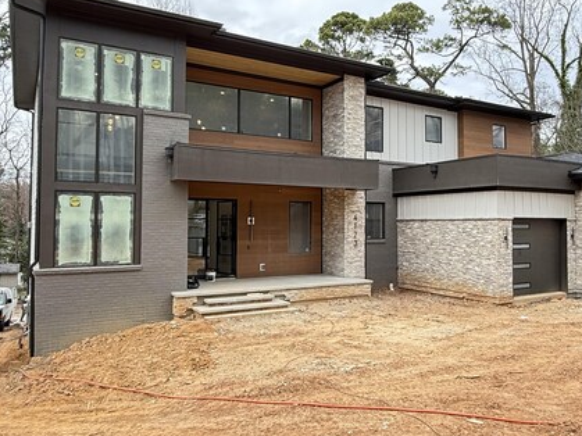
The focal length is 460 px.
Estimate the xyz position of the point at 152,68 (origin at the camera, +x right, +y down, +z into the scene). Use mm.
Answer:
(-2961, -3216, 9971)

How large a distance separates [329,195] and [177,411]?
8.93 meters

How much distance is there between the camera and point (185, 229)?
10.2 metres

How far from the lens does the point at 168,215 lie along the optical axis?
10051mm

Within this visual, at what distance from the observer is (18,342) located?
12007 mm

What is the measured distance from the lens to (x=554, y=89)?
24.9m

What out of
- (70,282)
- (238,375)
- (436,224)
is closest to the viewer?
(238,375)

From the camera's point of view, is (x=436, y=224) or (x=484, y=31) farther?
(x=484, y=31)

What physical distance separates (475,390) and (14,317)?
63.7ft

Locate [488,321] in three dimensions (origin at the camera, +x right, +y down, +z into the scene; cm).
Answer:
(416, 217, 942)

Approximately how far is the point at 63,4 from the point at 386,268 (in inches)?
412

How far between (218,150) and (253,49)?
3002 millimetres

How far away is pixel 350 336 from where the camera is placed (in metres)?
8.32

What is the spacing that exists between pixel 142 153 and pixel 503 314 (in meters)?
8.67

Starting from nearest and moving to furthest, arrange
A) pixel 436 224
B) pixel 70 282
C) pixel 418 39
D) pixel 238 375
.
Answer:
pixel 238 375 < pixel 70 282 < pixel 436 224 < pixel 418 39

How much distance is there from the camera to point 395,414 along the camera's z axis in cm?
473

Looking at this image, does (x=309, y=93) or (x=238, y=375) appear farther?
(x=309, y=93)

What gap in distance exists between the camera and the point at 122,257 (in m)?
9.55

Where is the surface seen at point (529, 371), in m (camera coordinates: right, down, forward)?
(3.18, 2.03, 5.92)

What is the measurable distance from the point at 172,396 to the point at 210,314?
150 inches

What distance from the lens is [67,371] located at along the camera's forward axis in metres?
7.63

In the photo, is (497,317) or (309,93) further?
(309,93)

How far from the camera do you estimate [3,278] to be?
22.4 meters
